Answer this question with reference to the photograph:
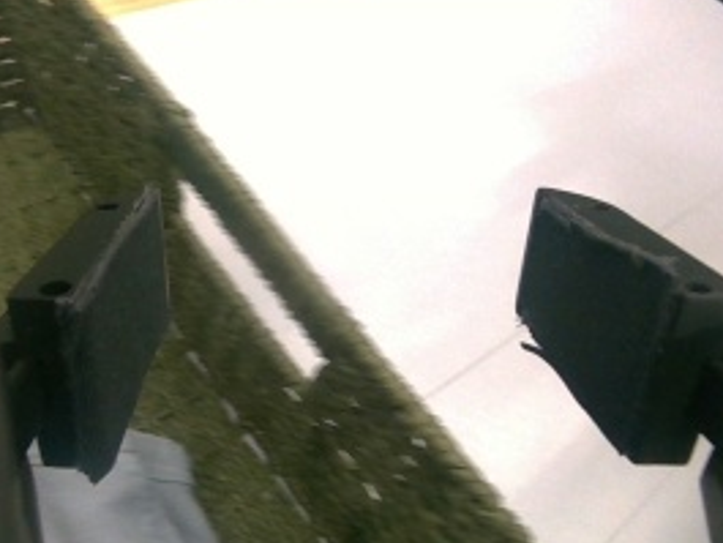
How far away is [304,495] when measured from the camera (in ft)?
0.713

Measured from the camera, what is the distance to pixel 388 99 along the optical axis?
38.6 cm

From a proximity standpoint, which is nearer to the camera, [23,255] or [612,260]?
[612,260]

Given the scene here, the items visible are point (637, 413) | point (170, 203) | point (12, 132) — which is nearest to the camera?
point (637, 413)

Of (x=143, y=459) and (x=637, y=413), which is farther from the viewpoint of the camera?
(x=143, y=459)

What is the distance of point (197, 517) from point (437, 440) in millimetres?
125

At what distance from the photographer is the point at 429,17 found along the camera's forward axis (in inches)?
17.71

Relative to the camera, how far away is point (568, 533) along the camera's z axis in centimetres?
25.7

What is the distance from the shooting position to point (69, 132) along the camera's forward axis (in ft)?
0.855

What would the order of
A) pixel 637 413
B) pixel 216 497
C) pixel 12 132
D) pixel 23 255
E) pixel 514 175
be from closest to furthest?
pixel 637 413
pixel 216 497
pixel 23 255
pixel 12 132
pixel 514 175

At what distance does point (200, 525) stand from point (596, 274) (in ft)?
0.583

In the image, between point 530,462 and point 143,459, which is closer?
point 143,459

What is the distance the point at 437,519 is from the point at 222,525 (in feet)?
0.352

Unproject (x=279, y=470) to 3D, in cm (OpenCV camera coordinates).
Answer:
(-3.2, 7.8, 22.8)

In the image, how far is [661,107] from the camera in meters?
0.464

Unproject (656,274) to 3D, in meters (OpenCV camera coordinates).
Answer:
(0.039, 0.000, 0.083)

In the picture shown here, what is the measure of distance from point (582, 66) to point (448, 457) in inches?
16.39

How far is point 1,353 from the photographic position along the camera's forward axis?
7.2 cm

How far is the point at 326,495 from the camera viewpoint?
7.85 inches

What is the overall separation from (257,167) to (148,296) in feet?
0.758

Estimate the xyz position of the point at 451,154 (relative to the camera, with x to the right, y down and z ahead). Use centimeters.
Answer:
(5.4, -7.2, 37.3)

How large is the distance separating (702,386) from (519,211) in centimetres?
28.6

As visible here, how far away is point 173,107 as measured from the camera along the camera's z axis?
166mm
